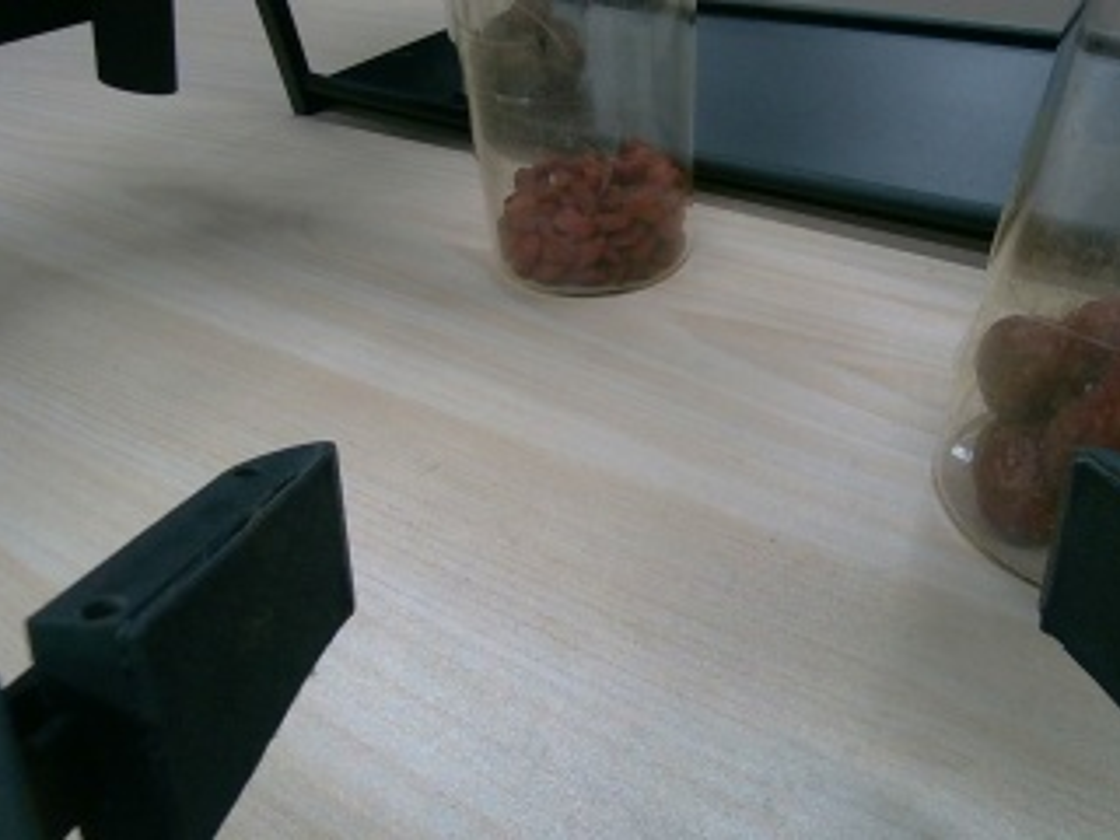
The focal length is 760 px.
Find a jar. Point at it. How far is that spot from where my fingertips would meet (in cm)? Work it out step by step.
Where the fingertips would meet: pixel (682, 464), depth ~ 11.2 cm
Jar: pixel (579, 64), depth ~ 19.3 cm
Ahead = object depth - fingertip depth = 19.3 - 11.2 = 8.1 cm
Right of the fingertips ~ -2.0 cm
Down from the fingertips ~ -9.7 cm
Total distance = sqrt(ahead**2 + right**2 + down**2) = sqrt(8.1**2 + (-2.0)**2 + (-9.7)**2) = 12.8 cm
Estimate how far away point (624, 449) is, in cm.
18.3
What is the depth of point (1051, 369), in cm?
12.6
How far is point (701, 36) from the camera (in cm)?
40.3
